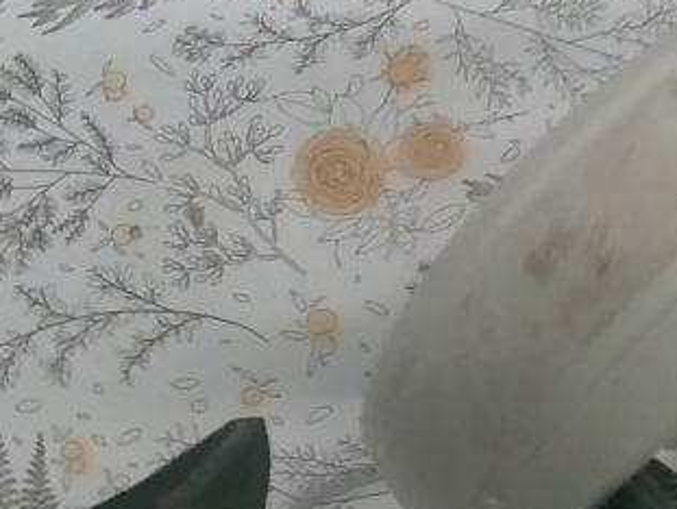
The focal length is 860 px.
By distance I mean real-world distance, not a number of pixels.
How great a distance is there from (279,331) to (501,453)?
242 millimetres

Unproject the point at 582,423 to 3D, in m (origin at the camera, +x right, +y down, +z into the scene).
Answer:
(0.036, 0.025, 0.121)

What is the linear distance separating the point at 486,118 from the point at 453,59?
3.0 cm

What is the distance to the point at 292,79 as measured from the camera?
389 millimetres

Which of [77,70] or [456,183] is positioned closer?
[456,183]

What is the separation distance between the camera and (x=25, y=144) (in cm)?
39.5

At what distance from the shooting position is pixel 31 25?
1.336ft

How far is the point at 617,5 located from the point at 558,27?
0.094 ft

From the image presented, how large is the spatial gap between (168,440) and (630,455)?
274 mm

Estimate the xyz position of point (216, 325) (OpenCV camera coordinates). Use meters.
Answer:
(-0.051, 0.031, 0.370)

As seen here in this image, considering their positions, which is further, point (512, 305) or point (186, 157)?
point (186, 157)

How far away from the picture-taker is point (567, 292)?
4.92 inches

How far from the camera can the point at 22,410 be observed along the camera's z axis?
370mm

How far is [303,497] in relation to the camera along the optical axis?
0.350 metres

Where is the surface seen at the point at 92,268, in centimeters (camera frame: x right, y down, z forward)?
(-10.4, 0.7, 38.0)

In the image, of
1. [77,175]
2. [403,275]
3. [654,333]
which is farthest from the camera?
[77,175]

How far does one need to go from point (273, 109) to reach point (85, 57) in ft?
0.286

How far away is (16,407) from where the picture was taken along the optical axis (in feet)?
1.217

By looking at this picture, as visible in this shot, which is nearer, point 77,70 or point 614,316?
point 614,316

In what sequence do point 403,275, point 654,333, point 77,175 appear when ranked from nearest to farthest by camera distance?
point 654,333 < point 403,275 < point 77,175

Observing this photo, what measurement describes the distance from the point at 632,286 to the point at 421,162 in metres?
0.261

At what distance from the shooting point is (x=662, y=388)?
113 millimetres

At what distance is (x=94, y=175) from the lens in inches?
15.32
